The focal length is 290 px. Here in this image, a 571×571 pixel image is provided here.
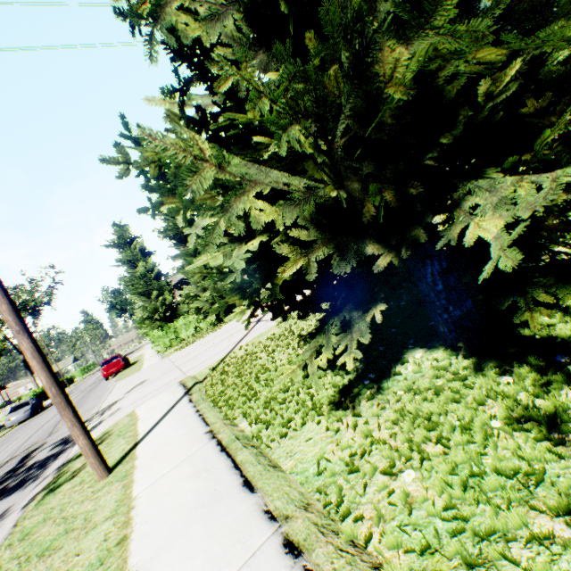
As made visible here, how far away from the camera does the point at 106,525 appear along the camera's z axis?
328cm

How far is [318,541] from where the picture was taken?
1.89m

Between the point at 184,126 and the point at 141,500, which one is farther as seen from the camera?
the point at 141,500

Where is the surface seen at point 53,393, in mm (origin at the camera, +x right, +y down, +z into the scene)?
(-3611, 1691, 4453)

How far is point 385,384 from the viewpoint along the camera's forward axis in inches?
136

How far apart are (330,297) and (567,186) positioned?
2297 mm

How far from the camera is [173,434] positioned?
499 cm

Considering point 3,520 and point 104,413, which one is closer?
point 3,520

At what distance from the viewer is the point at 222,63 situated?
130cm

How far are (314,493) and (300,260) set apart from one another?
200 cm

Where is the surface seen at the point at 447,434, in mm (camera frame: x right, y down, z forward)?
(1328, 1218, 2342)

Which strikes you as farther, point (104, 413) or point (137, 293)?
point (137, 293)

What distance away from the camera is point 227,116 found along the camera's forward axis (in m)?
2.26

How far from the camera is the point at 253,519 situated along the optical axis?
7.68 feet

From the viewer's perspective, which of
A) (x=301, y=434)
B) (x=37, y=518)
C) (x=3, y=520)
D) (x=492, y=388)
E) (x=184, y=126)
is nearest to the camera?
(x=492, y=388)

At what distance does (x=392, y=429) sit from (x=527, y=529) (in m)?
1.21

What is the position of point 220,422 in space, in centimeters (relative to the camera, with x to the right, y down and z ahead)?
(-101, 214, 446)

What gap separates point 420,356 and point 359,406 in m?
1.08

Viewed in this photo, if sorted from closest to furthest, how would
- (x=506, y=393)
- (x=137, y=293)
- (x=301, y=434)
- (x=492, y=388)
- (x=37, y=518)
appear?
(x=506, y=393) < (x=492, y=388) < (x=301, y=434) < (x=37, y=518) < (x=137, y=293)

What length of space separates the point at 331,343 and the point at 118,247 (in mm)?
27885

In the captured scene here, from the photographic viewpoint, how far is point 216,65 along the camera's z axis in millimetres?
2174

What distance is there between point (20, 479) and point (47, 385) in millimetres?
5498

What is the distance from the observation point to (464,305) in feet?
10.7
